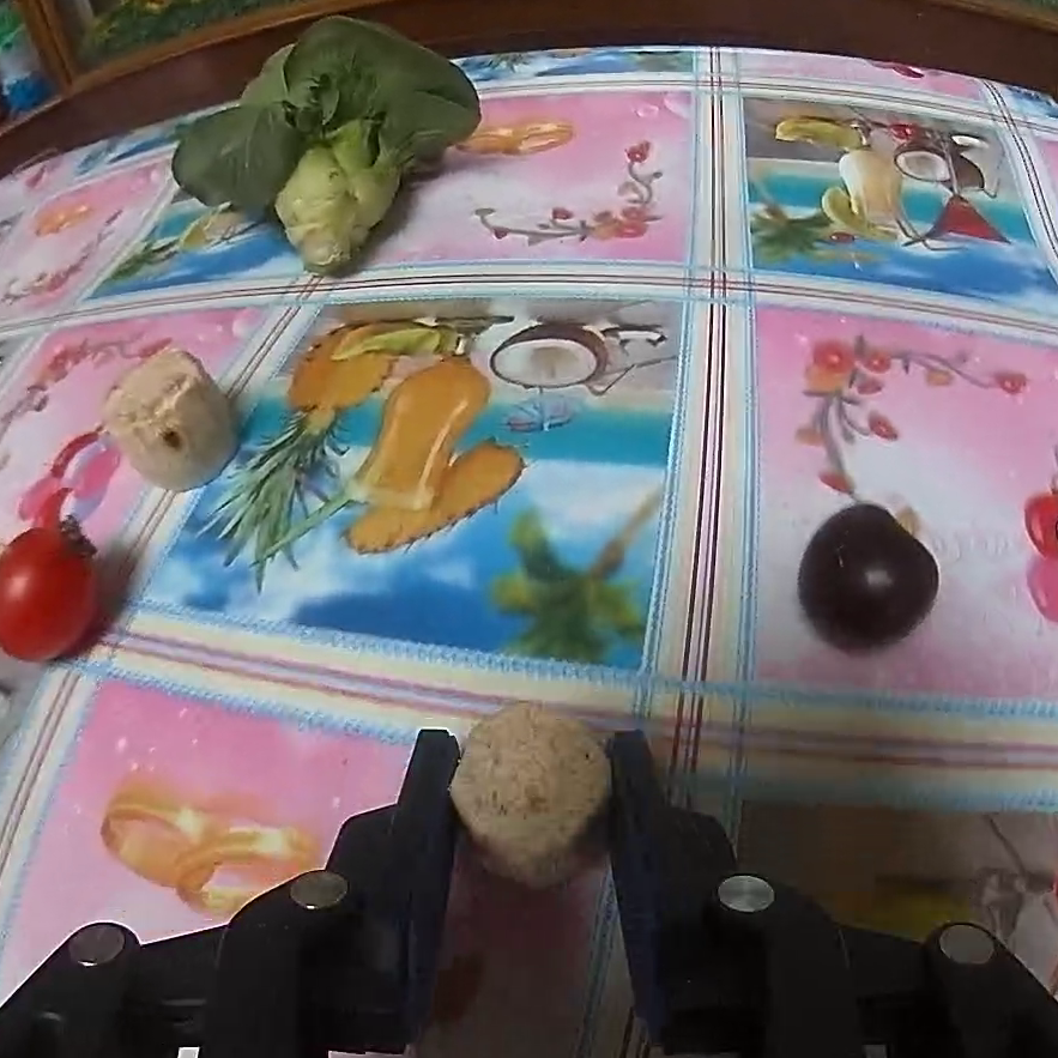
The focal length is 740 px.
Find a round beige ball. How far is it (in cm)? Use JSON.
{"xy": [536, 804], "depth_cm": 9.7}
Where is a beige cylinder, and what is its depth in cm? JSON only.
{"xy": [167, 423], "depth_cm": 17.4}
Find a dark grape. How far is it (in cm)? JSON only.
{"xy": [868, 594], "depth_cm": 12.4}
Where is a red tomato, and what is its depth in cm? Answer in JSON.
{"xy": [44, 594], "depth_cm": 14.5}
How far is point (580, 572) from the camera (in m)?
0.157
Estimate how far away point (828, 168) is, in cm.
24.6
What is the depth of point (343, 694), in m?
0.146
